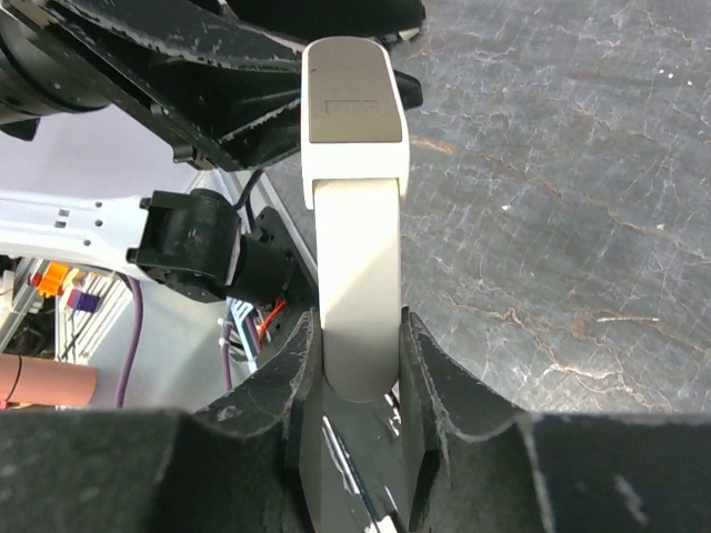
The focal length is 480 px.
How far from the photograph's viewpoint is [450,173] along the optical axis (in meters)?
0.400

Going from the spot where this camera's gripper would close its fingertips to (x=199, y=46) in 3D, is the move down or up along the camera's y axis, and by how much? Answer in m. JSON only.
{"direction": "up", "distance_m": 0.083}

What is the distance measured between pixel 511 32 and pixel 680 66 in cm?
14.6

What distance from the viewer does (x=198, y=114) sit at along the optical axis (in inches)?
6.94

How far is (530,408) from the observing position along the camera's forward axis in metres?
0.298

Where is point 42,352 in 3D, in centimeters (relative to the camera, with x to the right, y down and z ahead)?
(-79.9, 22.0, 124.3)

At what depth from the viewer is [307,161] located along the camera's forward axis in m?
0.121

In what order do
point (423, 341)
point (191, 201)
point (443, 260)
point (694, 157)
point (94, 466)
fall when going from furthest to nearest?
point (191, 201) > point (443, 260) > point (694, 157) > point (423, 341) > point (94, 466)

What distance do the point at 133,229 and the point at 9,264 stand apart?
4.258ft

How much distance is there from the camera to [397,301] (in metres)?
0.130

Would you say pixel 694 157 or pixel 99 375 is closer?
pixel 694 157

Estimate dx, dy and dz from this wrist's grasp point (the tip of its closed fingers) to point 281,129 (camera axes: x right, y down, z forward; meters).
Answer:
(-0.033, -0.073, 0.047)

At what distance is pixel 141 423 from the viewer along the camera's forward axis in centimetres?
3.4

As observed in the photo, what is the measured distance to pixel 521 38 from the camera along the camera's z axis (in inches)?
15.39

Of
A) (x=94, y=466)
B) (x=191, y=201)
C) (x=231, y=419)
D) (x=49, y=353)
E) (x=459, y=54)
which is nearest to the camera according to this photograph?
(x=94, y=466)

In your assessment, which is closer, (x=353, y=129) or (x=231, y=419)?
(x=231, y=419)

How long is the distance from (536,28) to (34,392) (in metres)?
0.768

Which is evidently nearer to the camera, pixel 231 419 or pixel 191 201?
pixel 231 419

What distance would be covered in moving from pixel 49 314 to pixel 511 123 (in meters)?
1.208

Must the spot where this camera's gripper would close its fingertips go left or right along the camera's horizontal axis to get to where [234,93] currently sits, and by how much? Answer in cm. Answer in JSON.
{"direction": "left", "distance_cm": 4.8}

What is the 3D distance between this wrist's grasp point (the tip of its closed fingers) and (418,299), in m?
0.239

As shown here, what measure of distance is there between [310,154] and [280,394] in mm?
62

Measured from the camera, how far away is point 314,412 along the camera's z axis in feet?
0.338

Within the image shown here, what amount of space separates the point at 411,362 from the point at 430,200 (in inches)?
12.31

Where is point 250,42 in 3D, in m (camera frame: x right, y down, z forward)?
(-0.033, -0.071, 0.154)

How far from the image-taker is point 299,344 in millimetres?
112

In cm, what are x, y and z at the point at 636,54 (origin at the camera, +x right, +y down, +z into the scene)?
(19.1, -14.4, 31.9)
